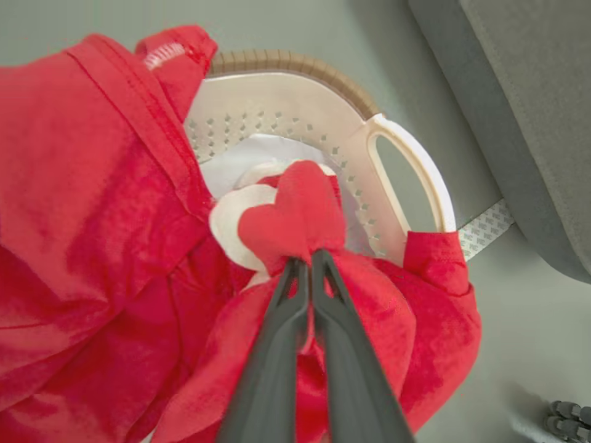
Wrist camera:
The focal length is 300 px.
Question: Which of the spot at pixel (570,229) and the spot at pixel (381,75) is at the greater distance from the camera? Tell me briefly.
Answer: The spot at pixel (381,75) is deeper.

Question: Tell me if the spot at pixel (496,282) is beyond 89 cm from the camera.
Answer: no

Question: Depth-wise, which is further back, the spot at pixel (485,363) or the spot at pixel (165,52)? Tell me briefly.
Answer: The spot at pixel (485,363) is farther.

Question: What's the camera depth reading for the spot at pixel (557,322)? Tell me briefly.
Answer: The depth is 42.8 cm.

